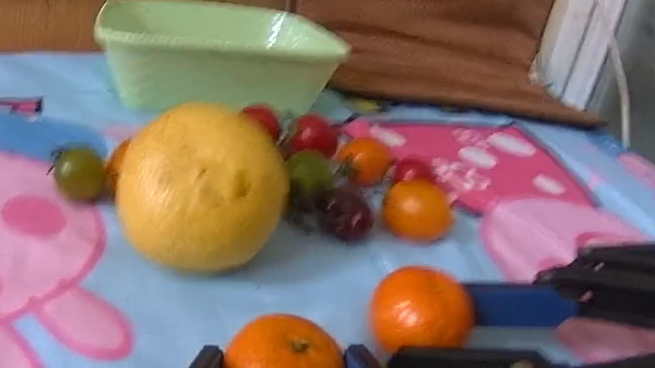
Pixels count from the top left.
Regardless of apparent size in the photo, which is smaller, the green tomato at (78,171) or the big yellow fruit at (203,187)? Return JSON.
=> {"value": "green tomato"}
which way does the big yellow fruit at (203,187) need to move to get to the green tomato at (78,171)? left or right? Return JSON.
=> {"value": "left"}
